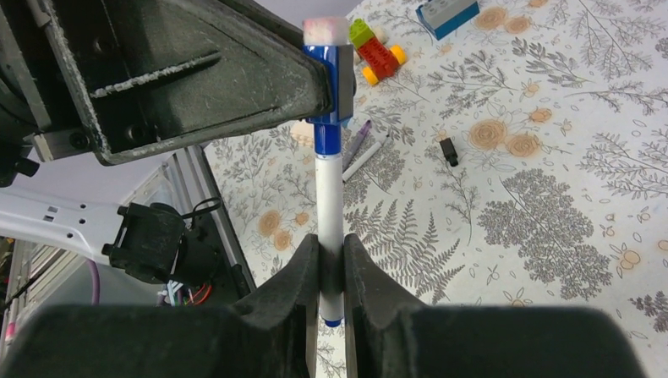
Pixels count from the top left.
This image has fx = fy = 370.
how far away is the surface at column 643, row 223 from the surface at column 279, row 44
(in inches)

13.4

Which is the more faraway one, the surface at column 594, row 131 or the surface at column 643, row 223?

surface at column 594, row 131

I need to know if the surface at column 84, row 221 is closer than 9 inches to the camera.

No.

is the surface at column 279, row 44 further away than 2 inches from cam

Yes.

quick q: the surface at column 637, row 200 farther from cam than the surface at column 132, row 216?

No.

